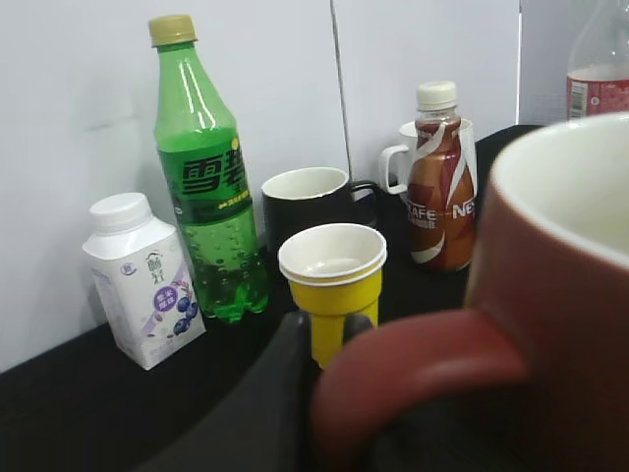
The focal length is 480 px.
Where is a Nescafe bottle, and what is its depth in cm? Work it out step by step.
Position in the image: (439, 202)
Endpoints: (440, 82), (440, 270)
Span in the image = 270 - 82 = 188 px
Real span ≈ 16.1 cm
Depth = focal length * real span / span in the image = 480 * 16.1 / 188 = 41.1 cm
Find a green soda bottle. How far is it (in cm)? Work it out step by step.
Position in the image: (198, 140)
Endpoints: (165, 176), (242, 160)
Span in the image = sqrt((242 - 165)^2 + (176 - 160)^2) = 79 px
Real span ≈ 5.8 cm
Depth = focal length * real span / span in the image = 480 * 5.8 / 79 = 35.2 cm
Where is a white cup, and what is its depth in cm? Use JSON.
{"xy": [405, 151], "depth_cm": 56.1}
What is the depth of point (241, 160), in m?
0.370
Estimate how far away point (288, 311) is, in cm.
40.4
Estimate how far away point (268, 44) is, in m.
0.487
